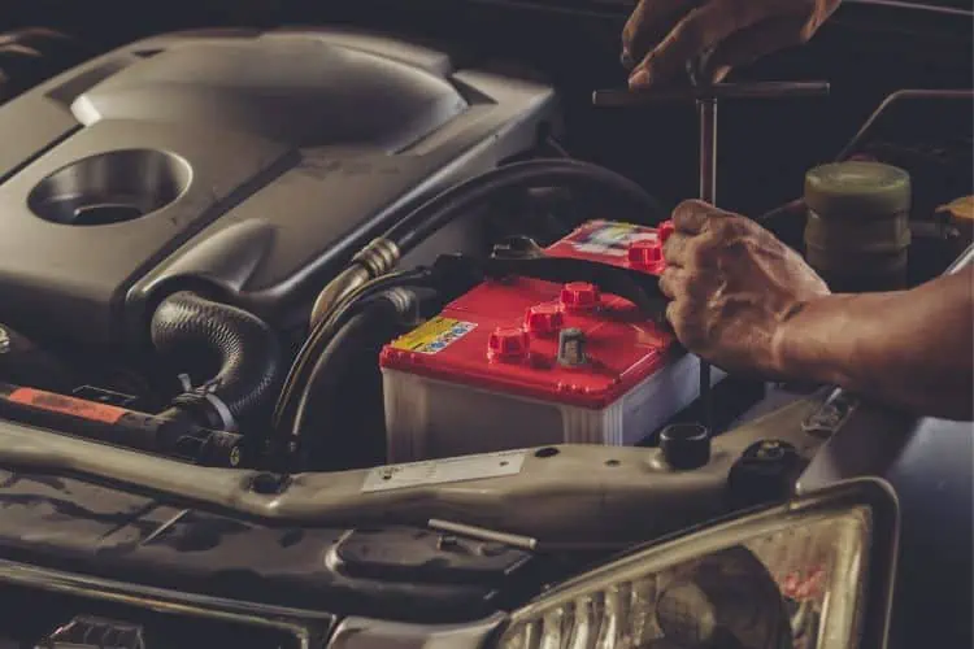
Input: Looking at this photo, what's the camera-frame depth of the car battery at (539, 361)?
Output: The camera is 1.89 m from the car battery at (539, 361).
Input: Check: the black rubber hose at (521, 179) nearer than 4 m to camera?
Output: yep
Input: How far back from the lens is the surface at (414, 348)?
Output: Depth: 1.92 m.
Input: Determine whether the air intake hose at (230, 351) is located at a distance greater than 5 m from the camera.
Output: nope
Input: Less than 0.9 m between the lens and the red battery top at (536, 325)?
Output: nope
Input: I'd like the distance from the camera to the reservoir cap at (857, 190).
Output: Close to 1.91 m.
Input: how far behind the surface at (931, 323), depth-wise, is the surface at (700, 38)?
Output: 0.26 m behind.
